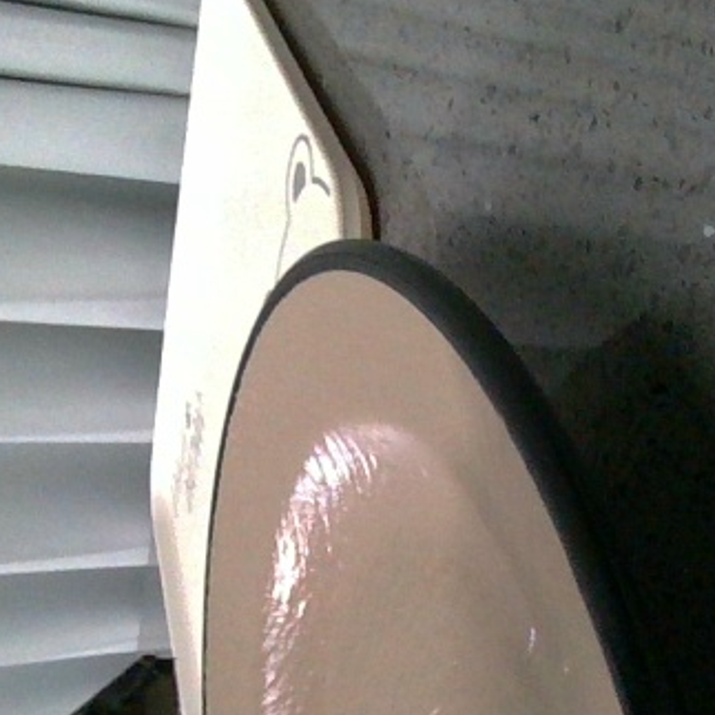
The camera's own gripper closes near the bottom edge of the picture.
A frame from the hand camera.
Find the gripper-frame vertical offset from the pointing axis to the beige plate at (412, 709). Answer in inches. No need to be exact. down by 3
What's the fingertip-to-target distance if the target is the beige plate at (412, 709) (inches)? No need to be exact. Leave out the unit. 4
